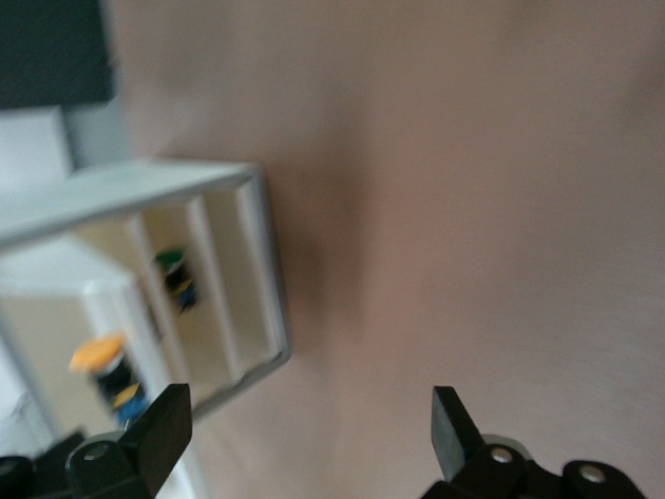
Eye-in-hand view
Q1. Point to the orange-capped button, then give the depth in millimeters.
A1. (100, 359), 313 mm

Q2. Compute the depth of pixel (158, 377) in camera coordinates. Measure in millimeters. A rough figure will do. Digits only.
A2. 328

